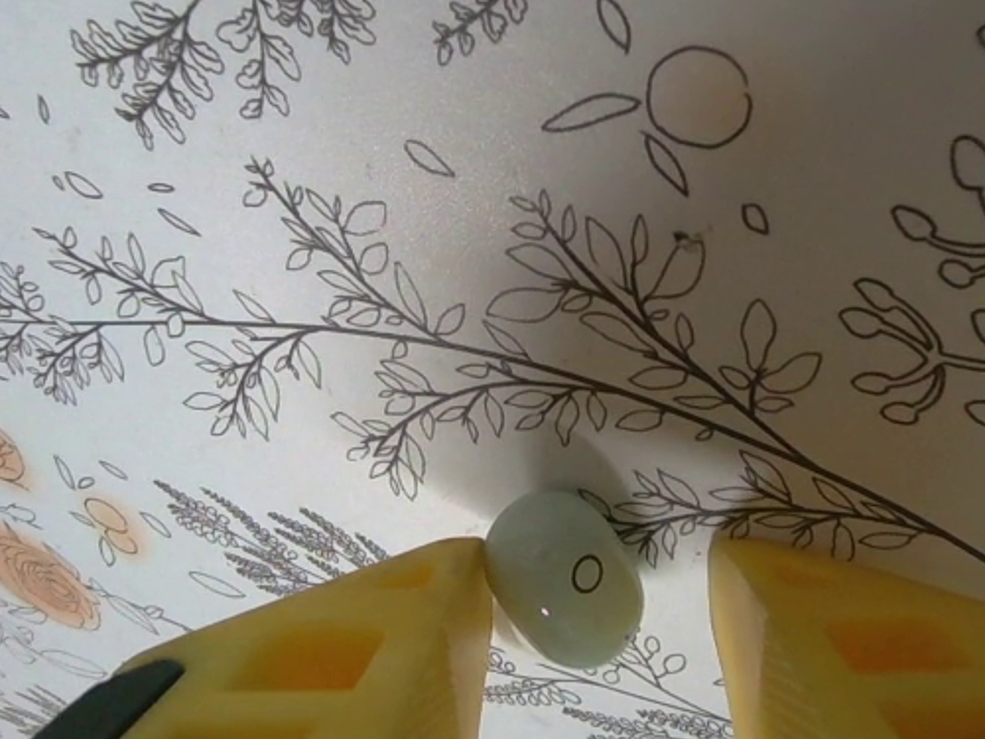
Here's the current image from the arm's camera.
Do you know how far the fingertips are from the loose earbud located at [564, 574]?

0.7 centimetres.

